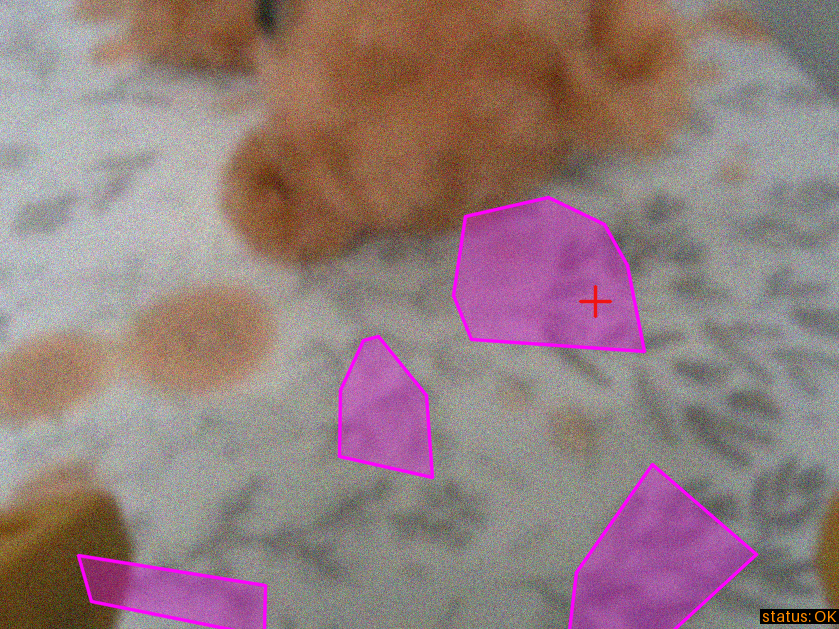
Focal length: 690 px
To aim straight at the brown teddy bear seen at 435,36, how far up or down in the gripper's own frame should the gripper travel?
I'd say 2.0 inches up.
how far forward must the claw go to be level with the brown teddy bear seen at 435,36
Approximately 4.5 inches.
